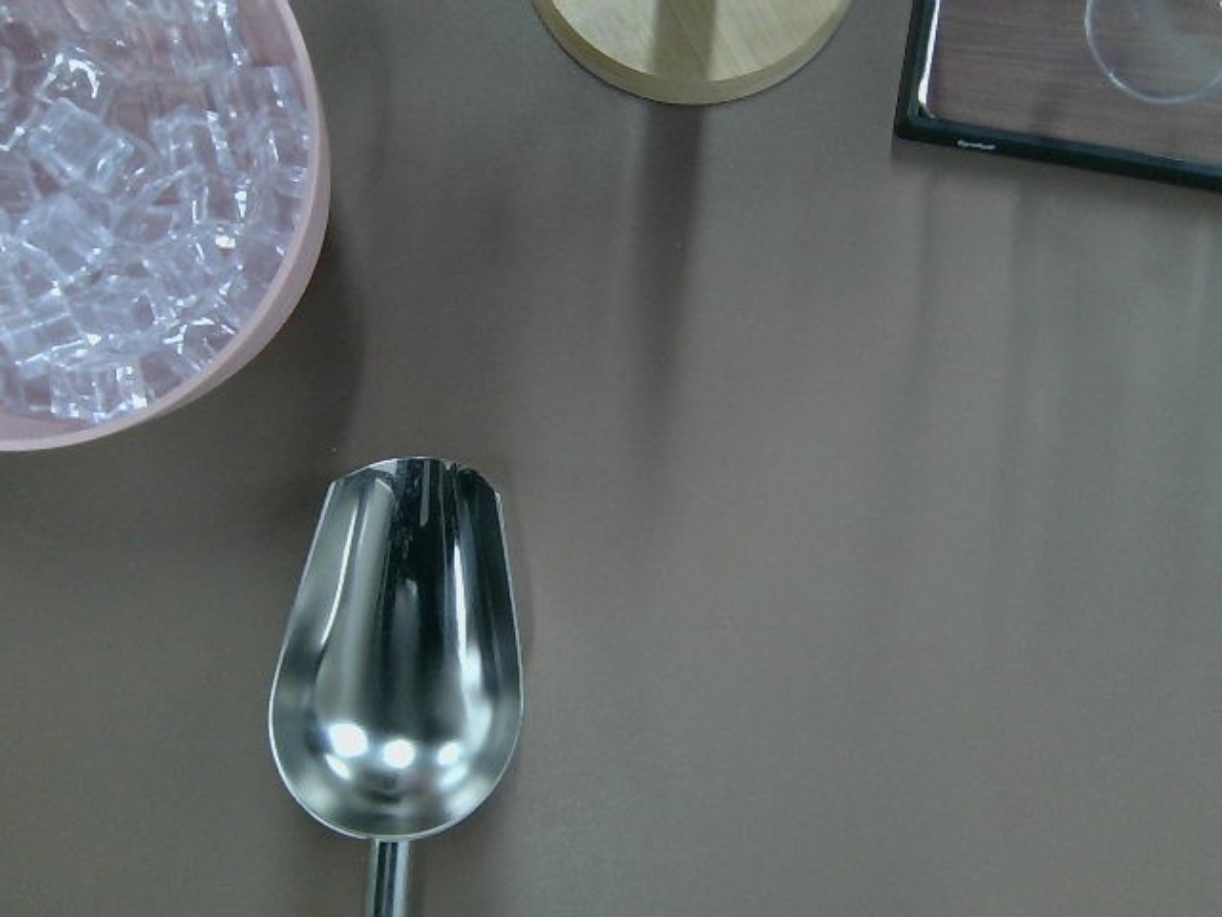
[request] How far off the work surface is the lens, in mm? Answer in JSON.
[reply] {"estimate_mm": 384}
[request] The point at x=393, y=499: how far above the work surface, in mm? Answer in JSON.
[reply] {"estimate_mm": 15}
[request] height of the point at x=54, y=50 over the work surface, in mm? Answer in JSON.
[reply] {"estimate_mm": 47}
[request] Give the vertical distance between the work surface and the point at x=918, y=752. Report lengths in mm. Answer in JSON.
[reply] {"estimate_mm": 0}
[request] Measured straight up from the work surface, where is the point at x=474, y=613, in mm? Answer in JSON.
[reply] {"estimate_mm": 20}
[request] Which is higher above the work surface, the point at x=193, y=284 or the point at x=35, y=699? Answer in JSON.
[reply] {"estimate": "point at x=193, y=284"}
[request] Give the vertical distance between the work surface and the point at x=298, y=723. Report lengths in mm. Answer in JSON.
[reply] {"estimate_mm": 38}
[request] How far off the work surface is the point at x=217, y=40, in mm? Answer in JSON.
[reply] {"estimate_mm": 51}
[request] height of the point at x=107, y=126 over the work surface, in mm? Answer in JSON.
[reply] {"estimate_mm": 46}
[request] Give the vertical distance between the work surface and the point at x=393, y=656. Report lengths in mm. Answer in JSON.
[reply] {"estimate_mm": 28}
